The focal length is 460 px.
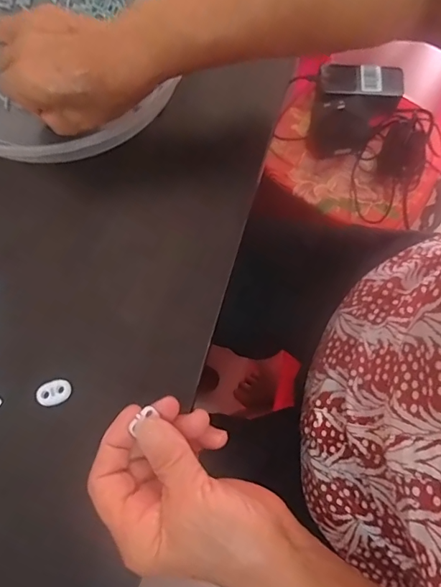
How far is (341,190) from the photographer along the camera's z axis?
71.3 centimetres

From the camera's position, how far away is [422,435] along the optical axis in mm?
268

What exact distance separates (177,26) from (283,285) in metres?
0.308

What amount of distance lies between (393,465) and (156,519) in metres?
0.148

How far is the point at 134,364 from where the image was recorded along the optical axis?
45.1 centimetres

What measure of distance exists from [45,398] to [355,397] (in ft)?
0.749

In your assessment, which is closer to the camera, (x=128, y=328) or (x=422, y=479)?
(x=422, y=479)

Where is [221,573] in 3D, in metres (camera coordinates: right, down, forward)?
(0.001, 0.137, 0.221)

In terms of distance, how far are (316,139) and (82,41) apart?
19.14 inches

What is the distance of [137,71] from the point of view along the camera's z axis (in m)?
0.310

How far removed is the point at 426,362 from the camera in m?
0.272

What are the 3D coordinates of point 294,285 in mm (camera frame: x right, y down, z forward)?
(89, -7, 540)

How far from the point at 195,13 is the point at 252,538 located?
0.311 metres

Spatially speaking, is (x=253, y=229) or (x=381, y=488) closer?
(x=381, y=488)

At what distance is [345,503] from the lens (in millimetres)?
359

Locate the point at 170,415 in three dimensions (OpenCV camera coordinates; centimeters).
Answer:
(-2.9, 7.3, 27.4)

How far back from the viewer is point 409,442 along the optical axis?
27.4 centimetres

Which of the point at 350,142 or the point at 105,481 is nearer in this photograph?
the point at 105,481

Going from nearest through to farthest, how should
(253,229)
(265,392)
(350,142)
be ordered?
(253,229) → (350,142) → (265,392)

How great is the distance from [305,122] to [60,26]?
19.94 inches

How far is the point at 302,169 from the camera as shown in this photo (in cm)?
72.9

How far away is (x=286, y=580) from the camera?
0.746 feet

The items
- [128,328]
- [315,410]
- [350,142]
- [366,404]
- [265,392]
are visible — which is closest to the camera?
[366,404]
